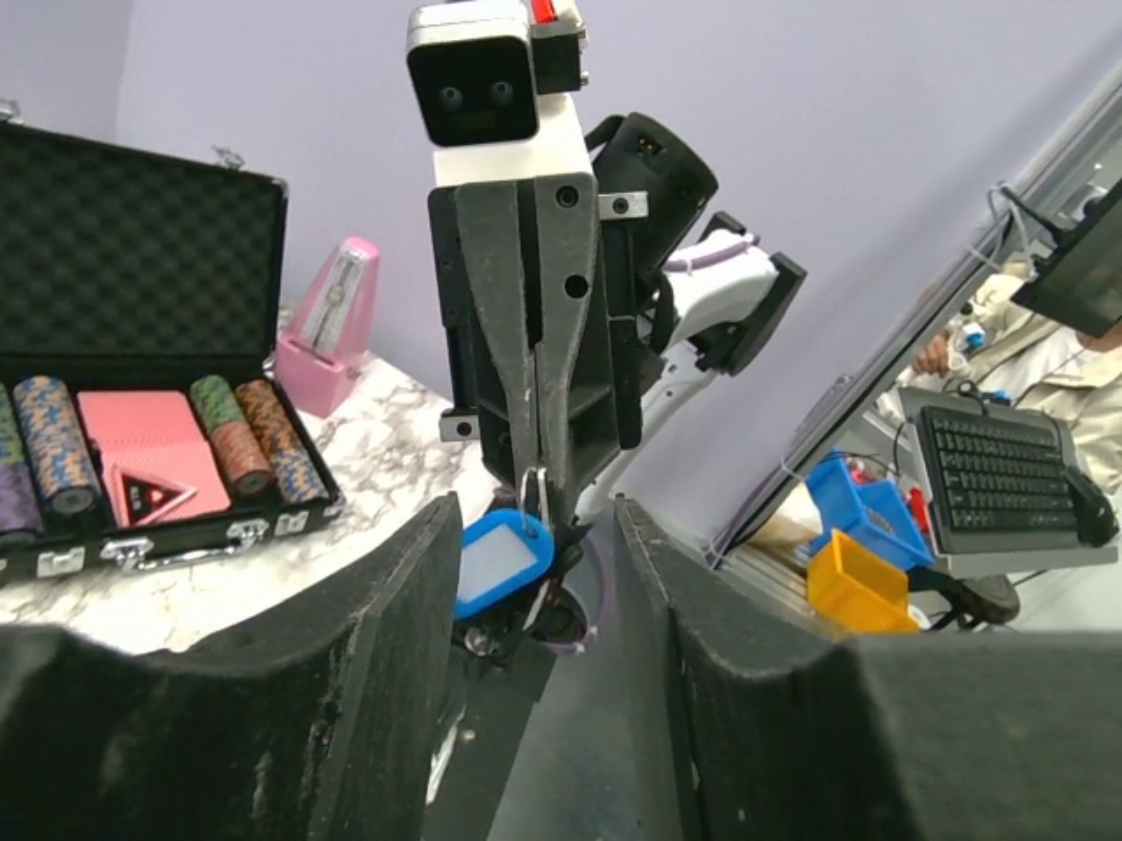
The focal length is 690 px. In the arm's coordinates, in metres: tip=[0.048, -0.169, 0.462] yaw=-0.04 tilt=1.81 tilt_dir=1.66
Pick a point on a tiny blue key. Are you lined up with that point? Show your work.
Tiny blue key: at (509, 544)
Spot straight below the gripper: below the image
Offset right in the image ~ 0.005 m
Offset up in the image ~ 0.020 m
Image right, in the arm's axes = (cos(yaw), sin(yaw)) = (cos(-0.04), sin(-0.04)) = (0.999, -0.040)
Image up, in the arm's axes = (-sin(yaw), cos(yaw)) = (0.040, 0.999)
Move = offset right * image right + offset up * image up = 0.005 * (0.999, -0.040) + 0.020 * (0.040, 0.999) = (0.006, 0.020) m
Goal = tip + move = (0.048, -0.169) + (0.006, 0.020) = (0.054, -0.149) m
Length of the move = sqrt(0.006**2 + 0.020**2) = 0.021 m
Lined up (within 0.02 m)? 0.021 >= 0.02, so no
